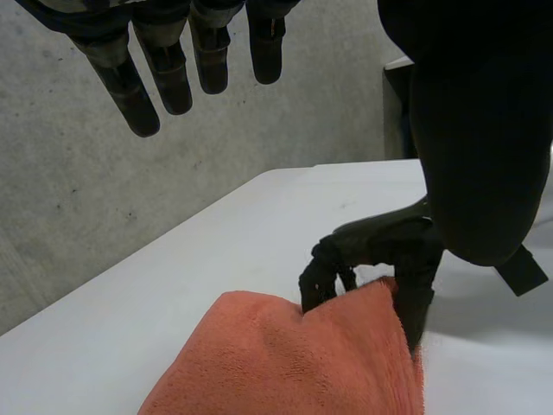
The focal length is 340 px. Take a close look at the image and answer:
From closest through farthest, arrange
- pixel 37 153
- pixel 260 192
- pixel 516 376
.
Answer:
1. pixel 516 376
2. pixel 37 153
3. pixel 260 192

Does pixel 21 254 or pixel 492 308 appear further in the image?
pixel 21 254

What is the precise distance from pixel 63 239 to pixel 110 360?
317 millimetres

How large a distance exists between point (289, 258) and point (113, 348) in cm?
26.4

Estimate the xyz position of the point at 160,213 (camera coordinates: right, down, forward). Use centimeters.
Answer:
(-26.6, 0.8, 77.0)

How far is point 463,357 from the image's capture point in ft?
0.931

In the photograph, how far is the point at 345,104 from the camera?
1.378 metres

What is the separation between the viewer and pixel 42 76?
1.925 ft

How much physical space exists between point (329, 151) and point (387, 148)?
550 mm

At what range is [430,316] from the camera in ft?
1.097

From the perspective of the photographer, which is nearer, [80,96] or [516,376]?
[516,376]

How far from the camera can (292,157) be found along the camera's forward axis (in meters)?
1.130

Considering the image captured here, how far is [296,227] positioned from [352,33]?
1.144 meters

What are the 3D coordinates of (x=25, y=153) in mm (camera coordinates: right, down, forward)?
(-430, -97, 573)

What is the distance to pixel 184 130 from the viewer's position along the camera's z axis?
0.809 metres

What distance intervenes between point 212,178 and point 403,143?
134.5cm

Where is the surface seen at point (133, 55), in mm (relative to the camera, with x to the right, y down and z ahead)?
(-301, -324, 705)

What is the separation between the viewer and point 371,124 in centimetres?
156.3

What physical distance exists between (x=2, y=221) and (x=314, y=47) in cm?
104.9

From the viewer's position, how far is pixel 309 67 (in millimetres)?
1181

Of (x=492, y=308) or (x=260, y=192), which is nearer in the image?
(x=492, y=308)

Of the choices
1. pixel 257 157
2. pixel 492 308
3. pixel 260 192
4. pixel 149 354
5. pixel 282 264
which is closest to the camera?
pixel 492 308

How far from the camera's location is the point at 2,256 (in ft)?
1.819
